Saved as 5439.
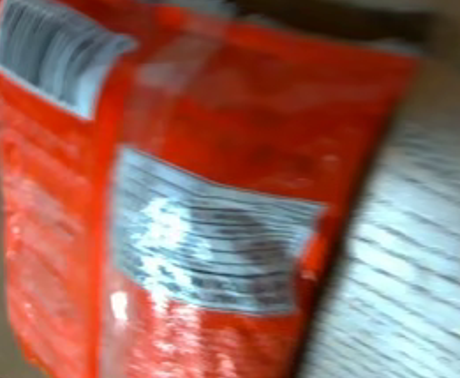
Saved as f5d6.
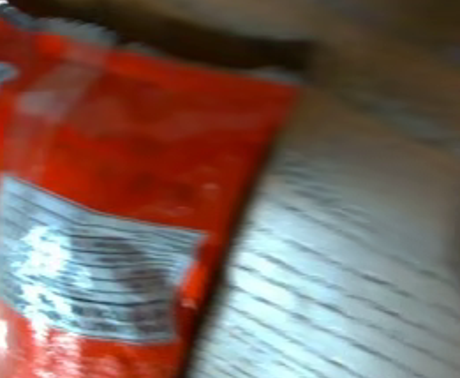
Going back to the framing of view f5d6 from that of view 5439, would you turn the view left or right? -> right
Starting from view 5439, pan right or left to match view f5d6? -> right
